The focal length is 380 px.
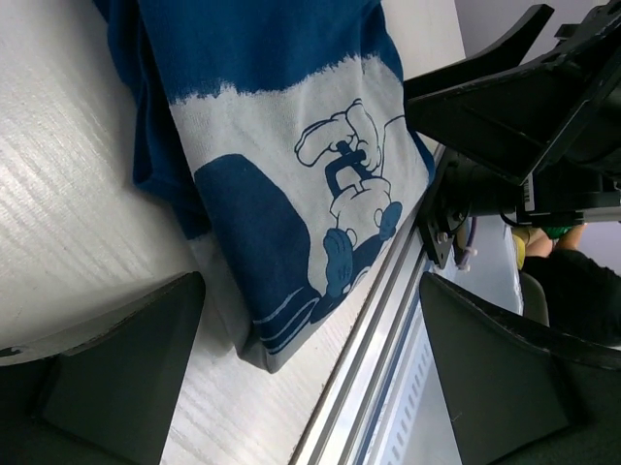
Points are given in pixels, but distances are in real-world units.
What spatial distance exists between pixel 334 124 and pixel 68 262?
114mm

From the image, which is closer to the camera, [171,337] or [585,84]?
[171,337]

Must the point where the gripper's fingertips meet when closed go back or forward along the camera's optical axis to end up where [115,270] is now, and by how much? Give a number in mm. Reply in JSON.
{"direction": "back", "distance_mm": 23}

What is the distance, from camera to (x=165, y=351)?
0.115 m

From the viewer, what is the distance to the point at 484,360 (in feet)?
0.303

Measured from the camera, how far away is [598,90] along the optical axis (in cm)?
18.8

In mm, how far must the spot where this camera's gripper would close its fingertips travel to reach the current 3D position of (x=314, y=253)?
17

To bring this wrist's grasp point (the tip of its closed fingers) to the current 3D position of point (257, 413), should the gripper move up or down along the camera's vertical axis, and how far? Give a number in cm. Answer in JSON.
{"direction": "down", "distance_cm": 6.2}

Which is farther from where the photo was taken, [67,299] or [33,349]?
[67,299]

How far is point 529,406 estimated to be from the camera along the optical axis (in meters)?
0.073

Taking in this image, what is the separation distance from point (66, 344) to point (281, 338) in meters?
0.080

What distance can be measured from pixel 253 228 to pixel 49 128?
0.069 metres

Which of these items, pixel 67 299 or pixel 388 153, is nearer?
pixel 67 299

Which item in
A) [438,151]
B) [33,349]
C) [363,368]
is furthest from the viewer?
[438,151]

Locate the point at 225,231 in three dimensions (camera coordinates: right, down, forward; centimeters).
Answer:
(-2.7, -0.4, 13.0)

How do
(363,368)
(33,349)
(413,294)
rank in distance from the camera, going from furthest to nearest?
(413,294) → (363,368) → (33,349)

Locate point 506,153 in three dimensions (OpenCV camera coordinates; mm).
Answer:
(116, -51, 214)

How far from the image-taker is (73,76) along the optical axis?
0.119 metres

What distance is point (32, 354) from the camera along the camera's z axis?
0.073m

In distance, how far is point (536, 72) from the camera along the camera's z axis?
19.3cm

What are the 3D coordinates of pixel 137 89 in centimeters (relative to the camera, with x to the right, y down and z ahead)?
(-5.8, -5.3, 12.9)

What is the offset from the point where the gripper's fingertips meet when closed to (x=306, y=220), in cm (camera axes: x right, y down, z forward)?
(0.2, -2.6, 0.7)

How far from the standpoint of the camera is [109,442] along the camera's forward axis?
0.084m

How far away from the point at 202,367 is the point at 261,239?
0.193 ft

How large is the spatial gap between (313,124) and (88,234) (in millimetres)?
94

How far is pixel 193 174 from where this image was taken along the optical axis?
0.123 m

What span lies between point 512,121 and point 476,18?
459 millimetres
